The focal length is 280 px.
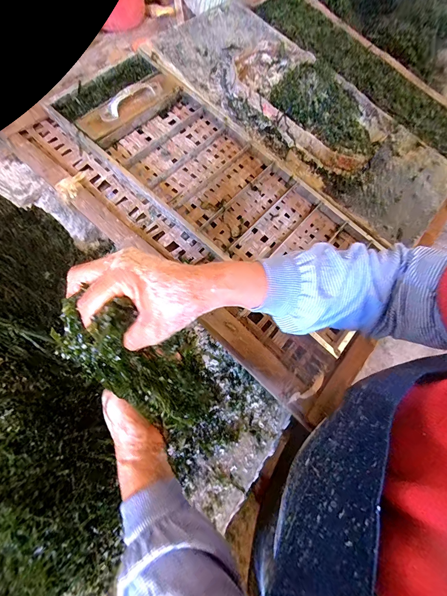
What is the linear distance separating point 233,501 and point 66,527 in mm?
229

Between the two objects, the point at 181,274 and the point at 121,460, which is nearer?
the point at 181,274

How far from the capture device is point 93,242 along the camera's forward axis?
0.714m

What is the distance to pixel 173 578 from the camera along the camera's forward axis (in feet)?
0.744

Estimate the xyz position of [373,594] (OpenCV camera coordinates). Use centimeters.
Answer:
(7.1, 14.1, 13.5)

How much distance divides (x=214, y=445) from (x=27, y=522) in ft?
0.852

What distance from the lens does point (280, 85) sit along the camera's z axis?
25.04 inches

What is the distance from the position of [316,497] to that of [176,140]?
0.636 meters

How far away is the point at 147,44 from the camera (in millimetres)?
628

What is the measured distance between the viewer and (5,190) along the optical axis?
553mm

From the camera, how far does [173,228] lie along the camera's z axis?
51.6 centimetres

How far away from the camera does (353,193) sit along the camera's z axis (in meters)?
0.594

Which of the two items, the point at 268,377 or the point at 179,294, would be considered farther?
the point at 268,377

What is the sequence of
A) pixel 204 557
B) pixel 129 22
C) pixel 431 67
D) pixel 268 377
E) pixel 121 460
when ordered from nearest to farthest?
pixel 204 557 < pixel 121 460 < pixel 268 377 < pixel 129 22 < pixel 431 67

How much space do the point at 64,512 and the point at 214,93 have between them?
78.9 centimetres

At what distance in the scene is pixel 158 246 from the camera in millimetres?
498

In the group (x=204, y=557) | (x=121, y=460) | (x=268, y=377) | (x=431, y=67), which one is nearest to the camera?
(x=204, y=557)

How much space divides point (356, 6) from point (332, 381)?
1.936 meters

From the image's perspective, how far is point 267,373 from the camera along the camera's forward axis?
1.515 feet

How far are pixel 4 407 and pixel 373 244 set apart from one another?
703 mm

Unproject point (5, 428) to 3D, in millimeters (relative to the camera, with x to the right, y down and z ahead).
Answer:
(-329, 197, 427)

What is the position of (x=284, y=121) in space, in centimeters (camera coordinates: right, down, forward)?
(12.7, -36.9, 59.3)

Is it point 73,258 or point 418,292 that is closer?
point 418,292
